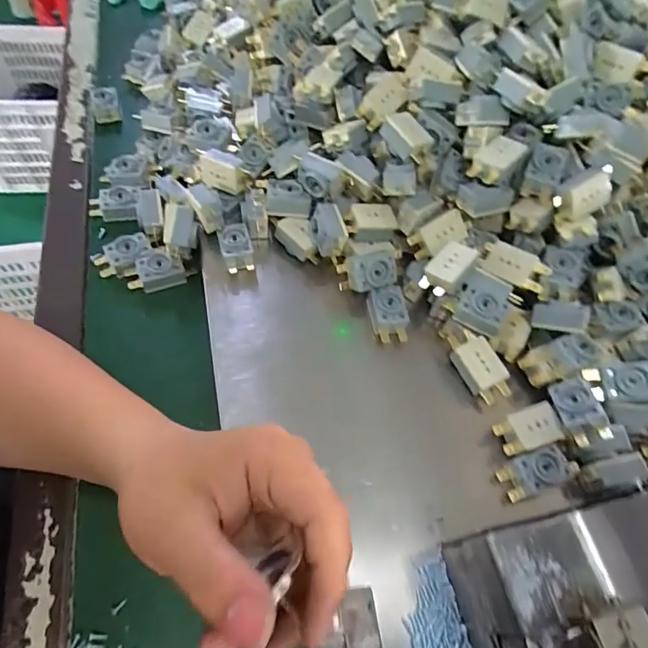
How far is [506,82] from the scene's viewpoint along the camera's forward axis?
1.257ft

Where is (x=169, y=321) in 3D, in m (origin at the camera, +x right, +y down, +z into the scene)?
(-0.133, -0.002, 0.401)

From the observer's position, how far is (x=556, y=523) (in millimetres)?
242

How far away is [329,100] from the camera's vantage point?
41.7 centimetres

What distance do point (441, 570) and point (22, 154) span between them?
1.607m

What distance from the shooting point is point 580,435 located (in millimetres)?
318

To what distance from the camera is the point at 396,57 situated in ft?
1.395

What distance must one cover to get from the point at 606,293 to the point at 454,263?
120mm

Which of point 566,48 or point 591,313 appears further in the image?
point 566,48

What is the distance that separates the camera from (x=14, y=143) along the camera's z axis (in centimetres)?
135.9

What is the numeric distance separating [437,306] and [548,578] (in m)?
0.212

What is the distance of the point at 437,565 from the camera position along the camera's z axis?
0.297m

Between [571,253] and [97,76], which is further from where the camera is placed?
[97,76]

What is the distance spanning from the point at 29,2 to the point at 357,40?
2.297 meters

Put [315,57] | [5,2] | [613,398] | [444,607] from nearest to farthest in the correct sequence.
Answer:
[444,607], [613,398], [315,57], [5,2]

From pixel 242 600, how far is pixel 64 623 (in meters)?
0.202

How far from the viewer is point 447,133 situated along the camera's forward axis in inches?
15.54

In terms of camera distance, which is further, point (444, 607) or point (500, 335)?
point (500, 335)

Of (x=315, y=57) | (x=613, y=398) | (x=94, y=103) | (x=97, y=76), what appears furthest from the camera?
(x=97, y=76)

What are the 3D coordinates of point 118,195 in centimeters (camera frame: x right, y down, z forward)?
(-19.5, -12.2, 44.2)

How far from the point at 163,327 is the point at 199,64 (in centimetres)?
30.1

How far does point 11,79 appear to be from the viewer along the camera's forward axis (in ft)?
5.041

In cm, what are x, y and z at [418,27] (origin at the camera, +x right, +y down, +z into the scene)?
(8.8, -27.8, 43.6)
